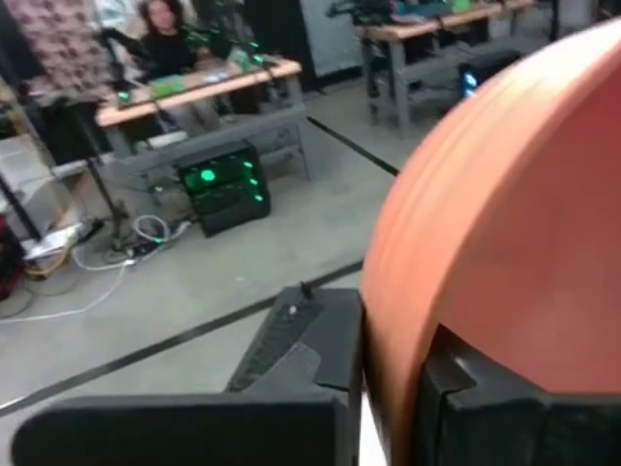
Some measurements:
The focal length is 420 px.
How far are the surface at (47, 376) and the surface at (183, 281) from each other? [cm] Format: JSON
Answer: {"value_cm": 46}
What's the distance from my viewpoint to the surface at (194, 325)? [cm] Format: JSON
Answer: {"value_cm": 126}
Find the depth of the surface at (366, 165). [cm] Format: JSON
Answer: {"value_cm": 195}
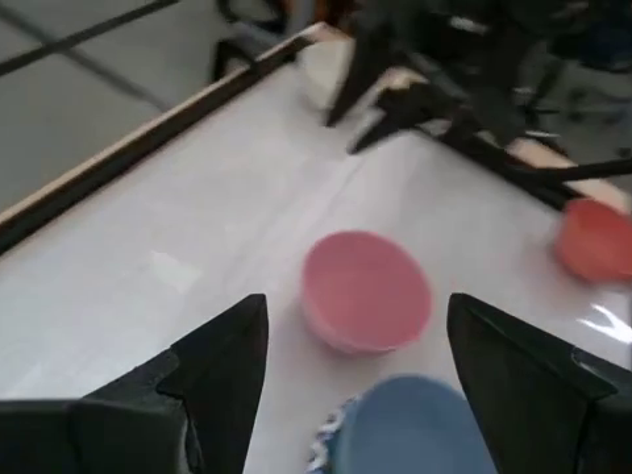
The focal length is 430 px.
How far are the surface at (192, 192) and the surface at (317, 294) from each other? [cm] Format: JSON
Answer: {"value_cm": 22}
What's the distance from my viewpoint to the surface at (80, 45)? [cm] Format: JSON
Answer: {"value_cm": 193}
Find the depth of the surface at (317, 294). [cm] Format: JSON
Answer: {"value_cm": 51}
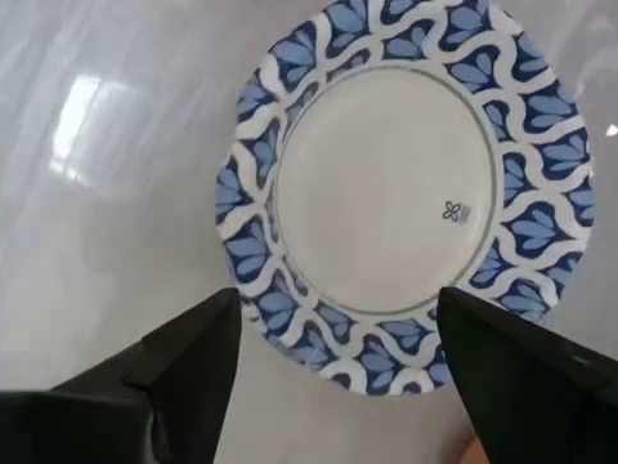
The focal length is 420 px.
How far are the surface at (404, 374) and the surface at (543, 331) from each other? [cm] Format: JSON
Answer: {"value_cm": 13}
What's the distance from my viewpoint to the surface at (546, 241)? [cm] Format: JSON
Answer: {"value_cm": 22}
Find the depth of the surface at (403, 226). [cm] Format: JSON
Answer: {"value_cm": 23}
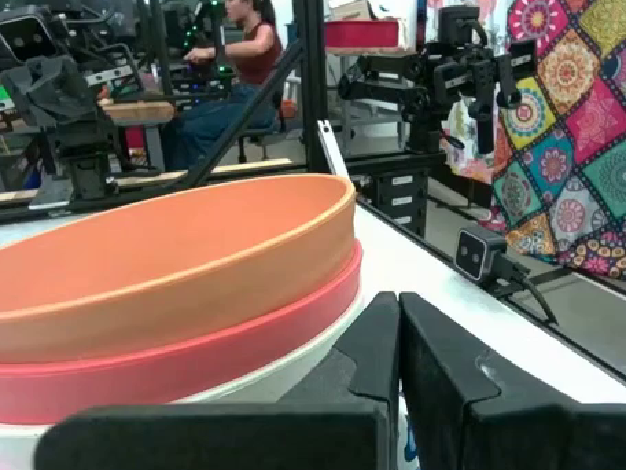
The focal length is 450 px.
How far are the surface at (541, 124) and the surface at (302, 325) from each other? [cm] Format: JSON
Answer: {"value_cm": 245}
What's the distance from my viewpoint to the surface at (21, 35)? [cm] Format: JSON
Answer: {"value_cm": 52}
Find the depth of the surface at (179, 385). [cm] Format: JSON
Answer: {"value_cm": 13}
